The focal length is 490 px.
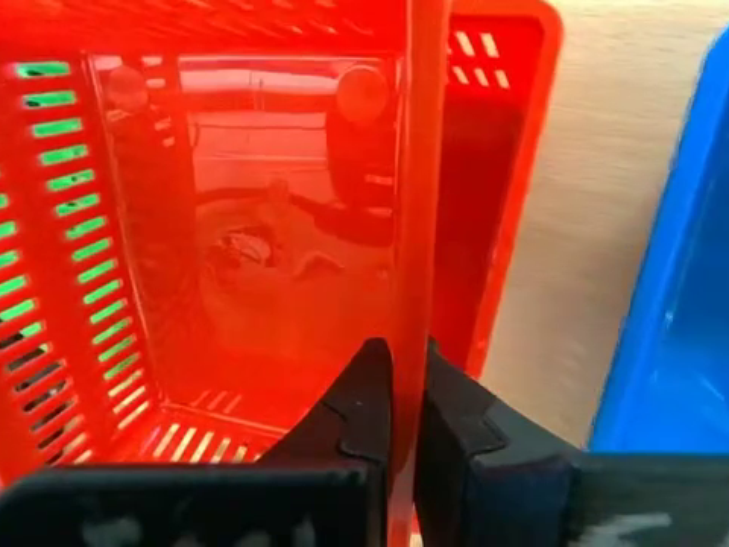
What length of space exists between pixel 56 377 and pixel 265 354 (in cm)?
7.5

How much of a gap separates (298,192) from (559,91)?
95 mm

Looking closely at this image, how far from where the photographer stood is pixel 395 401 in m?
0.082

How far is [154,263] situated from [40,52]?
0.265 ft

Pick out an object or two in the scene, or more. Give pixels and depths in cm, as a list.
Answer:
- blue basket [719, 228]: 14.4 cm

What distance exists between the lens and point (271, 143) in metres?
0.161

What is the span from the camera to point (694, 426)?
15.4cm

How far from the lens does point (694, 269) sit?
14.8 centimetres

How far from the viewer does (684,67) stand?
153mm

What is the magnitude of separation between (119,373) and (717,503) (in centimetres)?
20.5

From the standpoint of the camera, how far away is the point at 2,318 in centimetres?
15.4

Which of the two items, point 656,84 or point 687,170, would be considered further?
point 656,84

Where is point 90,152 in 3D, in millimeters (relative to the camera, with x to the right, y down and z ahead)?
(-102, -45, 177)

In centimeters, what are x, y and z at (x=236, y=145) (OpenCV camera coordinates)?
(-4.3, -4.3, 16.4)

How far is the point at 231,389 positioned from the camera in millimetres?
203

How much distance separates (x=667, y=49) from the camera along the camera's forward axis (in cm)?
15.4

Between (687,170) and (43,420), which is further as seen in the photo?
(43,420)

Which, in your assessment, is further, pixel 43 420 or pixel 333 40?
pixel 43 420
